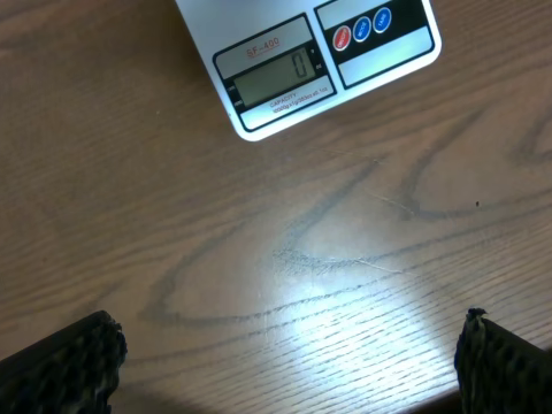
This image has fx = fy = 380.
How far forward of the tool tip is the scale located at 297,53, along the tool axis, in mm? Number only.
194
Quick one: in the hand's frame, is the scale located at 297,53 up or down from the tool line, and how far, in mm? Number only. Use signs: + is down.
-55
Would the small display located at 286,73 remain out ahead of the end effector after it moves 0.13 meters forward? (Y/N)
Y
